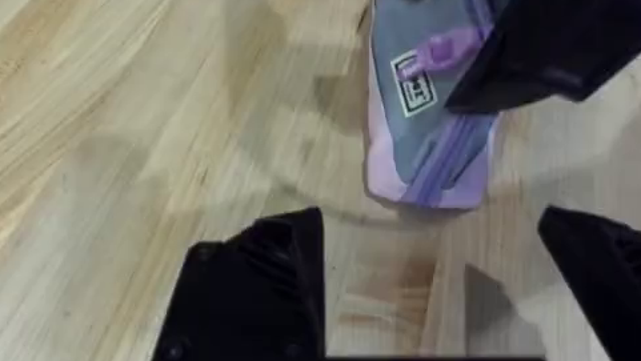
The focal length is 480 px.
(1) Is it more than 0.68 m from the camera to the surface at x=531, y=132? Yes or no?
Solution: No.
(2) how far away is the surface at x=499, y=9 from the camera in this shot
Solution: Roughly 0.243 m.
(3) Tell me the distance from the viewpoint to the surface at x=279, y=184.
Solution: I'd estimate 0.294 m.
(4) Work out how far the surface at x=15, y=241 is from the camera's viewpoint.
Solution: Somewhere near 0.261 m.
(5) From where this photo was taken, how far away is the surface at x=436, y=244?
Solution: The depth is 0.285 m.
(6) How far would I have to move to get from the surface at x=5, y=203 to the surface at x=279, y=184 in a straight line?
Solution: I'd say 0.152 m.
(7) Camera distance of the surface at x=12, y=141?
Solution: Depth: 0.291 m.
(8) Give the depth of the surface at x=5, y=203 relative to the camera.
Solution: Depth: 0.271 m.
